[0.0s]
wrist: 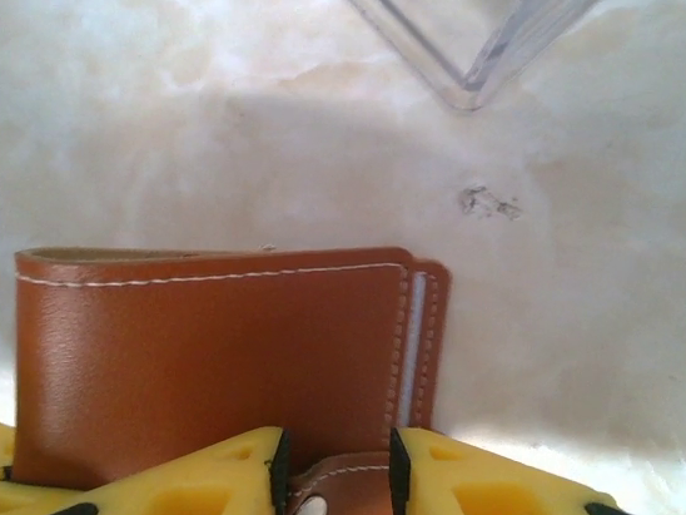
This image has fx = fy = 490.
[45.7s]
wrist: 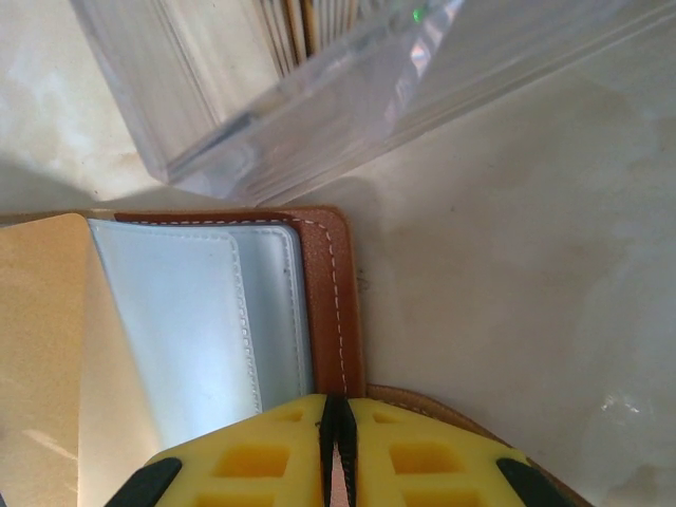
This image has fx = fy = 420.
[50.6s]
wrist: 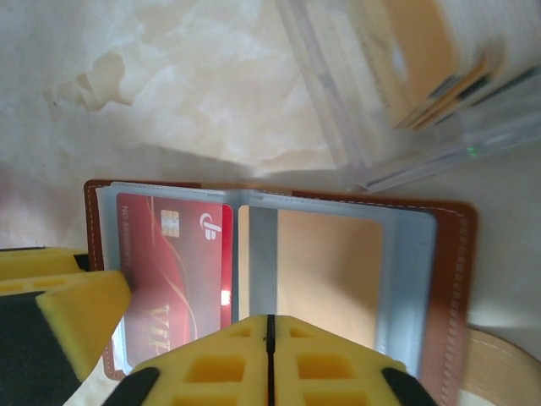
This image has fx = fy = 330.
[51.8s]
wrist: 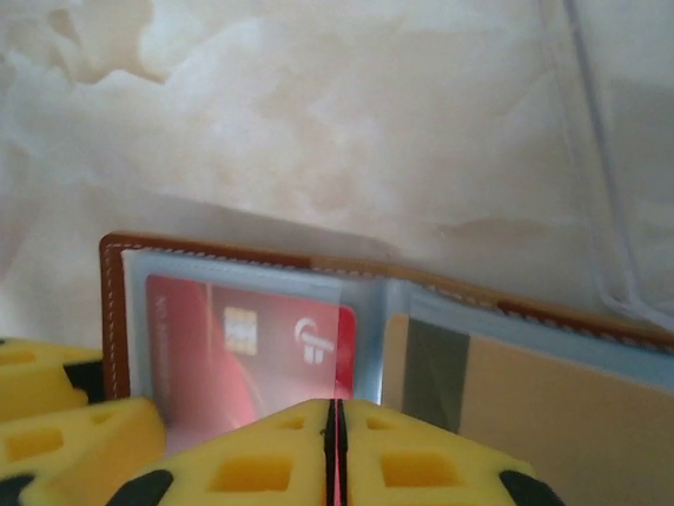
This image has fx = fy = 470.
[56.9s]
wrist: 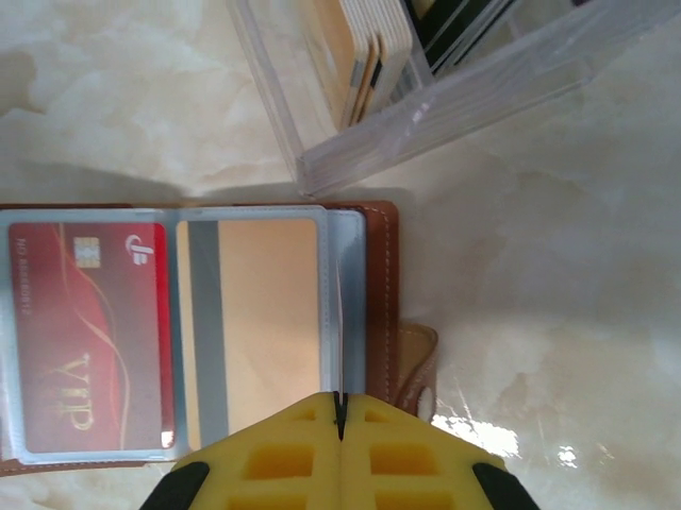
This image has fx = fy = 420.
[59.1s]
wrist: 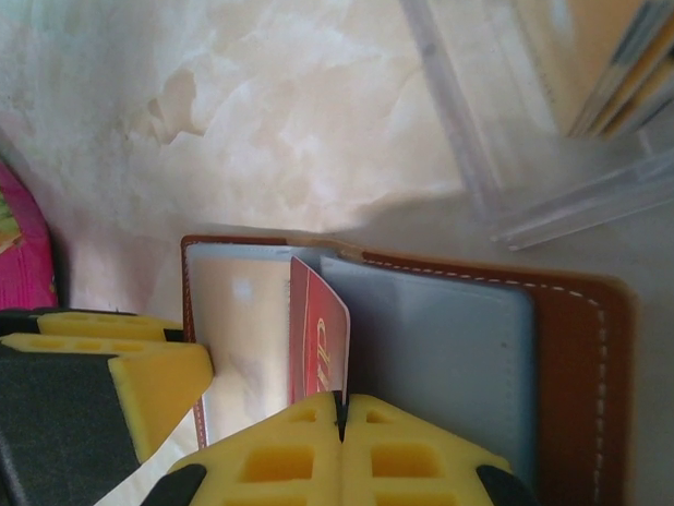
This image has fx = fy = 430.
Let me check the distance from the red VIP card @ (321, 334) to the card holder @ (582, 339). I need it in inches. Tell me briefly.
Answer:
The distance is about 2.4 inches.
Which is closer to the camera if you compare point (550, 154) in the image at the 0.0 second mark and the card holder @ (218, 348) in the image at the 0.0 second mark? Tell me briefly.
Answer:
Looks like the card holder @ (218, 348) in the image at the 0.0 second mark.
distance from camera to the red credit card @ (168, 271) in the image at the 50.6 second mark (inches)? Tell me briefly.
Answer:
Depth: 5.5 inches.
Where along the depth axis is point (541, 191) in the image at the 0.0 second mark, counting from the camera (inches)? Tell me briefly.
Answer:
I'd estimate 4.4 inches.
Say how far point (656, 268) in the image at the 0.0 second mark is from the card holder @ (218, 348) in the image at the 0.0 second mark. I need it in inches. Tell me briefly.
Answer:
roughly 3.7 inches
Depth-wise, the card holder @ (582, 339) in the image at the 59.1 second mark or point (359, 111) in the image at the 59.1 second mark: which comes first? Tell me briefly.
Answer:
The card holder @ (582, 339) in the image at the 59.1 second mark is in front.
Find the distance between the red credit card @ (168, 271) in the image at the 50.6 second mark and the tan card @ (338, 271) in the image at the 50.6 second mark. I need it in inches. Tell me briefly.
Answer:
Estimated: 2.8 inches.
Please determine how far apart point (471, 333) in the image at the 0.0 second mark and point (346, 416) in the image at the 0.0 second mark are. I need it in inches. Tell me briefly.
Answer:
1.5 inches
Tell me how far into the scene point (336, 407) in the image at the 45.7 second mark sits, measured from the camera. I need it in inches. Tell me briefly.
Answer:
The camera is 3.5 inches from point (336, 407) in the image at the 45.7 second mark.
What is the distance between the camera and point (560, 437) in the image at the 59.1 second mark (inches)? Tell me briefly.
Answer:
About 3.4 inches.
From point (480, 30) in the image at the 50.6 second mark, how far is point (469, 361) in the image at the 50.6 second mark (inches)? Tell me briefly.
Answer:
Best guess: 4.0 inches.
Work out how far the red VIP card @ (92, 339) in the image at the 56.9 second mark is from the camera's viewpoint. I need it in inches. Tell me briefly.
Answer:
Roughly 6.0 inches from the viewpoint.
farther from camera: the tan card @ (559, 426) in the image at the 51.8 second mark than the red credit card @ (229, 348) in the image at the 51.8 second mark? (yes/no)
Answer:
no
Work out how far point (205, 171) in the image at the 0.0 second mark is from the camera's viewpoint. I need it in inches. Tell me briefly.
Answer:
Maybe 5.2 inches.
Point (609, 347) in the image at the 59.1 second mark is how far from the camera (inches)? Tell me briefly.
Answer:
I'd estimate 3.1 inches.
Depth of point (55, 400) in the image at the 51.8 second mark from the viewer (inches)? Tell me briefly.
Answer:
I'd estimate 4.9 inches.
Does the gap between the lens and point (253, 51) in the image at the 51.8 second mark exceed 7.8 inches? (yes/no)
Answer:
no
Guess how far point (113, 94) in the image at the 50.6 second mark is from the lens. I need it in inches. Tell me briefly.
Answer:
6.6 inches from the camera.
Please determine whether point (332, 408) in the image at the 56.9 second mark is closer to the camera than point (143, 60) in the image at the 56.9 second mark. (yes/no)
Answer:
yes
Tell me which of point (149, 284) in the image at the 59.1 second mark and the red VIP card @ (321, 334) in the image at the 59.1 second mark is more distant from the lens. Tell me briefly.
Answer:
That would be point (149, 284) in the image at the 59.1 second mark.
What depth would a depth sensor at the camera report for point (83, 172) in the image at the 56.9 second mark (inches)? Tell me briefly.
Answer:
It's about 6.7 inches away.
